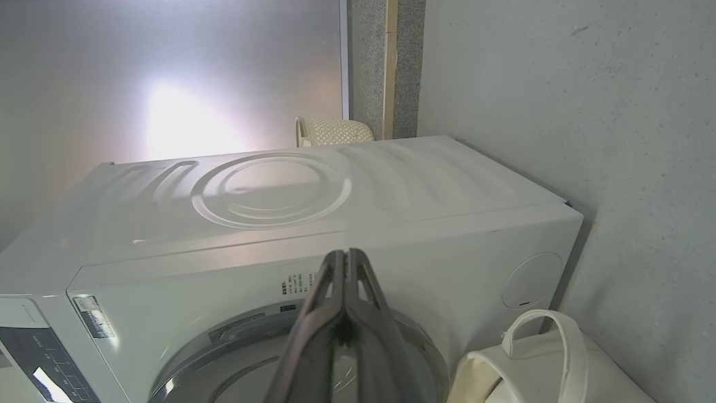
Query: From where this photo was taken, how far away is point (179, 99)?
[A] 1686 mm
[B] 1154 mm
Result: [B]
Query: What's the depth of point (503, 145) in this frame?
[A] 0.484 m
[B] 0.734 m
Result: [B]
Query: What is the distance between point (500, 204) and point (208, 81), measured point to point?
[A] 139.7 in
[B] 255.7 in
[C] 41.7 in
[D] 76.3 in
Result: [C]
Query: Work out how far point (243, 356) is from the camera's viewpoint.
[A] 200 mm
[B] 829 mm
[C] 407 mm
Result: [C]
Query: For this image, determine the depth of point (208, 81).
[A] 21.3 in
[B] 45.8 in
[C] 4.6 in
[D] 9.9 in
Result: [B]
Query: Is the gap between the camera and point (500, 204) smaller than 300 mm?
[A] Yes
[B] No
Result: [B]
